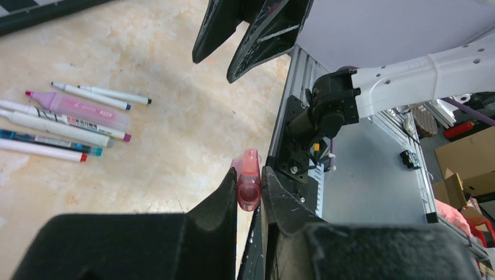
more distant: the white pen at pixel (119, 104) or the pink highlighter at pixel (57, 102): The white pen.
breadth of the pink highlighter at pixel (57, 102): 2.2 centimetres.
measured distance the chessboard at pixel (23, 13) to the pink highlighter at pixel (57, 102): 11.6 centimetres.
